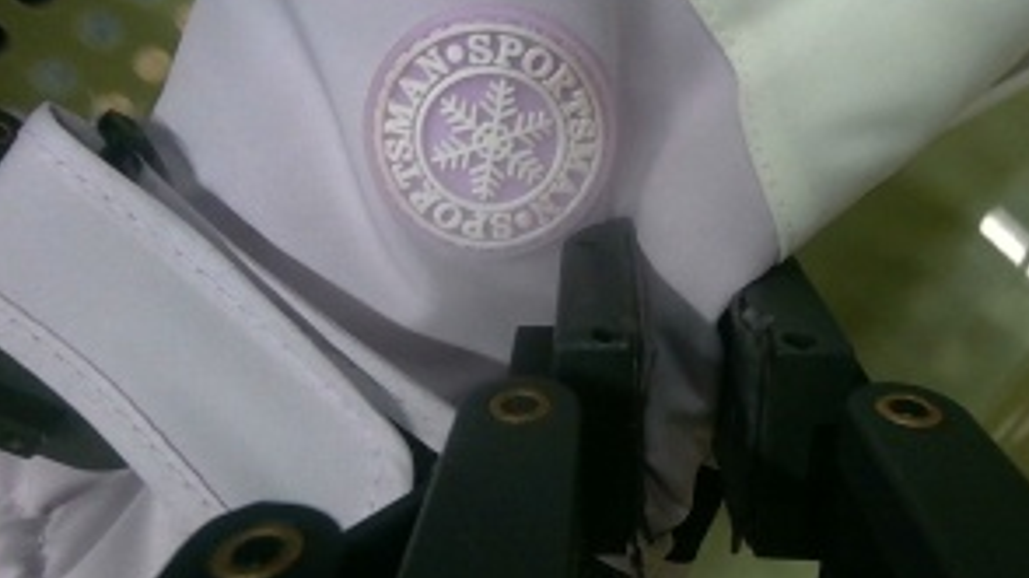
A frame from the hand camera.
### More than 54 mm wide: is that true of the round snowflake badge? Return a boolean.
false

